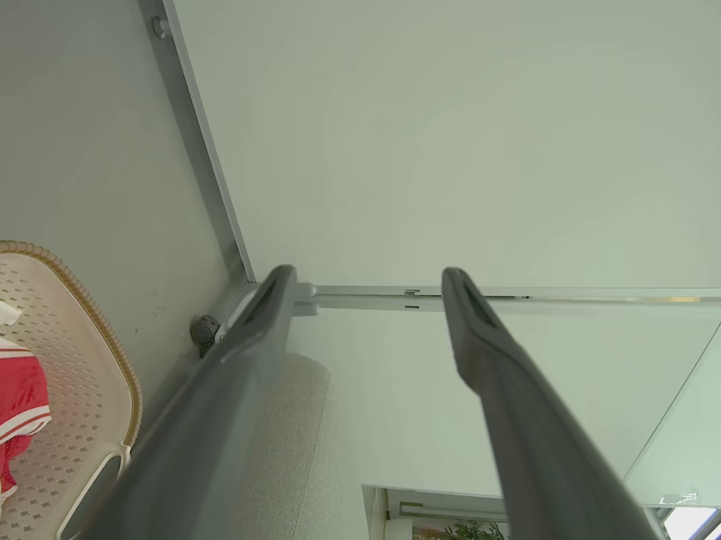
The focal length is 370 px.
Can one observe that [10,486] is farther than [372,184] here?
No

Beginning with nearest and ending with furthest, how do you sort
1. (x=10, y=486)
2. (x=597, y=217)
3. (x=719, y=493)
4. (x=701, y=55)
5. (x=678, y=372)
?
1. (x=10, y=486)
2. (x=701, y=55)
3. (x=597, y=217)
4. (x=678, y=372)
5. (x=719, y=493)

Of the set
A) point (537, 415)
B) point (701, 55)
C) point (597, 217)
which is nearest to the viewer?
point (537, 415)

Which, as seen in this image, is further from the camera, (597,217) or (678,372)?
(678,372)

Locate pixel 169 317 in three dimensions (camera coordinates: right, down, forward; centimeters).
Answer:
(-38.1, 9.6, 73.2)

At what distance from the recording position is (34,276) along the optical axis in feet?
1.147

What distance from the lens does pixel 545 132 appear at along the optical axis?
65.1 centimetres

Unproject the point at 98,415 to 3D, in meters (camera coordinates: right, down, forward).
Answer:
(-0.325, 0.182, 0.448)

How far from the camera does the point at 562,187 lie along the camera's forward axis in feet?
2.321

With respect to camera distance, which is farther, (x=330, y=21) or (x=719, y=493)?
(x=719, y=493)

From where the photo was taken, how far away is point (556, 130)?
64.7 cm

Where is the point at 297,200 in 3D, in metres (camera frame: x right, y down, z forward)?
(-0.135, -0.151, 0.797)

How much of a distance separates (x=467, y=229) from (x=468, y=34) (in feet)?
1.204

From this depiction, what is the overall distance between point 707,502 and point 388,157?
166.4cm

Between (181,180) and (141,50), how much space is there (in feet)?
0.804

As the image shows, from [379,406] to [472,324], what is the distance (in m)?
1.188

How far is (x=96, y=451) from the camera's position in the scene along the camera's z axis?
1.399 feet

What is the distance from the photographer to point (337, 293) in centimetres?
94.8

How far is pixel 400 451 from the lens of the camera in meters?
1.330

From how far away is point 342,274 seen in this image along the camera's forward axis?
0.902m

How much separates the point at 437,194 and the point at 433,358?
1.605ft

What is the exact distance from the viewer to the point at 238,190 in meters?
0.798

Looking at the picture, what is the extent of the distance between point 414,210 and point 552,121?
0.297 m
